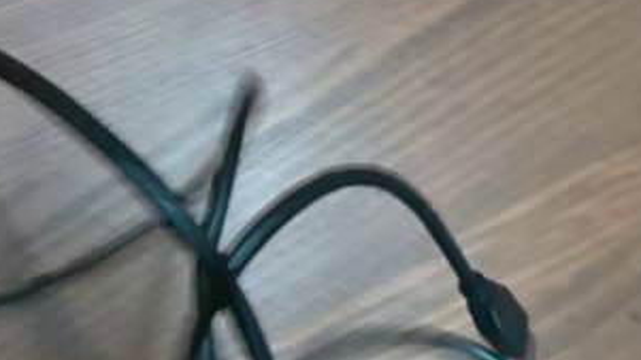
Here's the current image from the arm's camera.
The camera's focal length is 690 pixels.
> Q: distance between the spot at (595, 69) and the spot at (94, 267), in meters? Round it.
They're about 0.30 meters apart.
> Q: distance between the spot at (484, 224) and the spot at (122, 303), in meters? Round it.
They're about 0.19 meters apart.
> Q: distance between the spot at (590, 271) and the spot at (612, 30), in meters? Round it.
They're about 0.15 meters apart.
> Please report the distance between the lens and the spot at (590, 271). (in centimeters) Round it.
It's roughly 39 centimeters from the lens.
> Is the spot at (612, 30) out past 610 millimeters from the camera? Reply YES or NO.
NO.
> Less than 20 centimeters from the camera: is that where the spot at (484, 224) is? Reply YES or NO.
NO.
